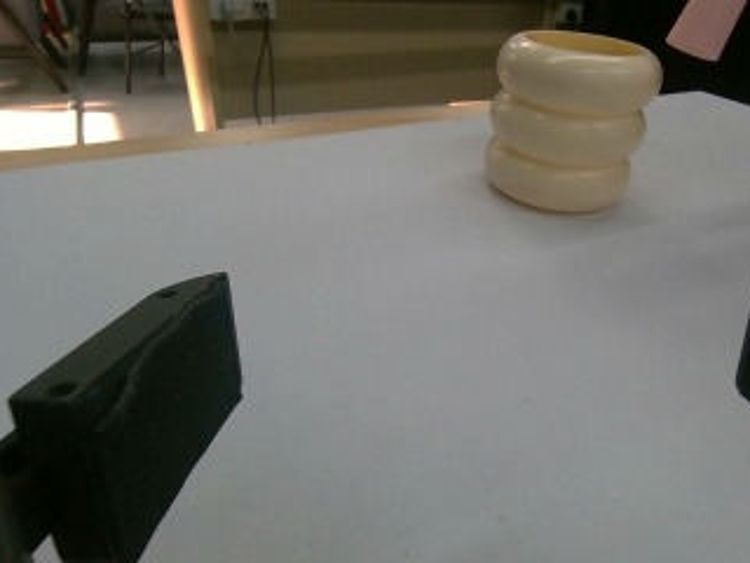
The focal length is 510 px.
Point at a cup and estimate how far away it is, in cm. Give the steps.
Location: (573, 116)
Endpoints: (490, 111), (643, 133)
Apparent size = sqrt((643 - 490)^2 + (133 - 111)^2) = 155 px
Real size ≈ 9.8 cm
Distance from the camera = focal length * real size / apparent size = 510 * 9.8 / 155 = 32.2 cm
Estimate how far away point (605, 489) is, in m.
0.17
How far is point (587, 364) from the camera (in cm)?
21.8
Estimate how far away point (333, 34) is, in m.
1.48
